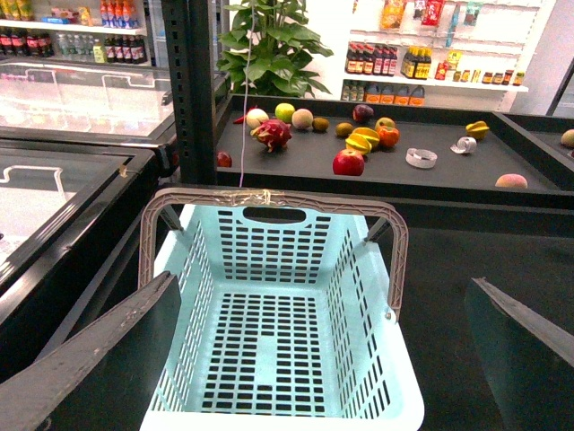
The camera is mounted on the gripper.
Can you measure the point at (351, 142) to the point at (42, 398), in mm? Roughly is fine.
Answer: 1300mm.
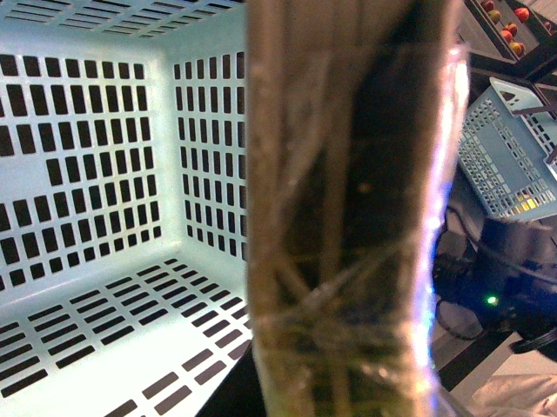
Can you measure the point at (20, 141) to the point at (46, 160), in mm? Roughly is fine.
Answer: 21mm.
